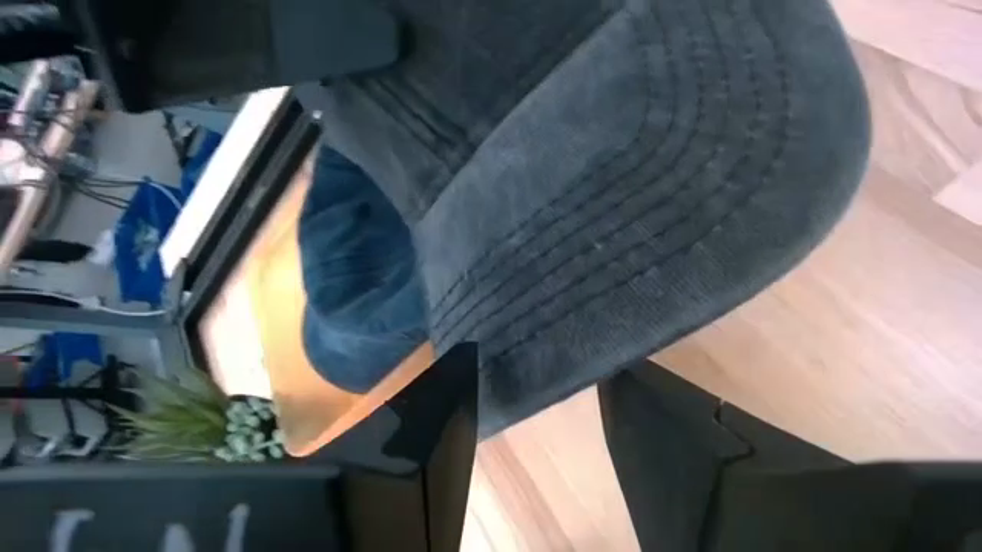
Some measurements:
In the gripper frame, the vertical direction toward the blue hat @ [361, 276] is down.
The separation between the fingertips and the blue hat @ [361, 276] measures 23 cm.
